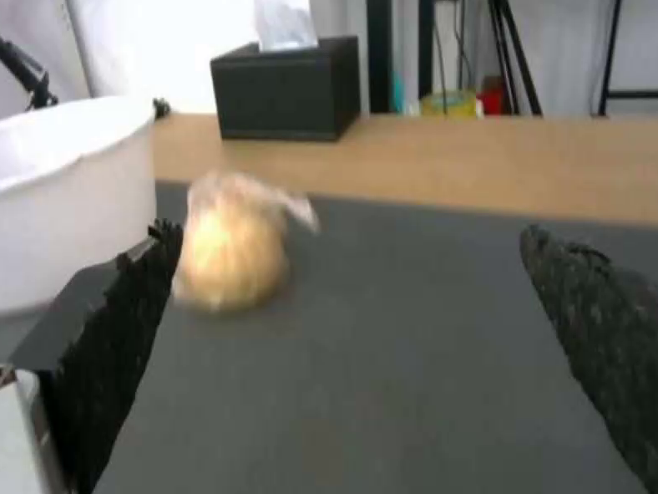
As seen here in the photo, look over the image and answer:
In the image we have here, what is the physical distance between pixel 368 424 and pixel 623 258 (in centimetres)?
23.2

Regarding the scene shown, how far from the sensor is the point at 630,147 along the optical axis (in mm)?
489

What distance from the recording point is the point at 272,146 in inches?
24.03

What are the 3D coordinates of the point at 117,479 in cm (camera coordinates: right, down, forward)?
(-11.7, 9.6, 22.1)

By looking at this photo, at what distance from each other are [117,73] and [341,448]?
870mm

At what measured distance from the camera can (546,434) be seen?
0.717 ft

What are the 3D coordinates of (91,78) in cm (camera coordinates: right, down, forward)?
(-54.1, -28.6, 89.7)

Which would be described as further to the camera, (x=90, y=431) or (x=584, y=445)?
(x=584, y=445)

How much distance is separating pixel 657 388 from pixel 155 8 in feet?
2.848

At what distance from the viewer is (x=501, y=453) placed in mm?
216

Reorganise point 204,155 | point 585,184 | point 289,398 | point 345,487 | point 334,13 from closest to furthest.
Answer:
point 345,487, point 289,398, point 585,184, point 204,155, point 334,13

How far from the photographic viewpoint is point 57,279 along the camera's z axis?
13.51 inches

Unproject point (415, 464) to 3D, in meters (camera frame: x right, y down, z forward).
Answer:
(0.045, 0.086, 0.217)

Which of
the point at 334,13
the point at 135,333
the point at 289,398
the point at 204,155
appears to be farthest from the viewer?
the point at 334,13

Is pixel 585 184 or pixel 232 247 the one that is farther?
pixel 585 184

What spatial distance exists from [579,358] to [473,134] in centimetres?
49.6

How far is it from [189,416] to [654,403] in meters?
0.232

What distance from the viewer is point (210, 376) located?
270 millimetres

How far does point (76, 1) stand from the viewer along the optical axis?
832 millimetres

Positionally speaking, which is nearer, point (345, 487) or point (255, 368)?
point (345, 487)

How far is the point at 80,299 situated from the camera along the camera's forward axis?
0.276 ft

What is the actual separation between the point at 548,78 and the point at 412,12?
175.2 cm

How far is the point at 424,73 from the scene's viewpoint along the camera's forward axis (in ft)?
4.182
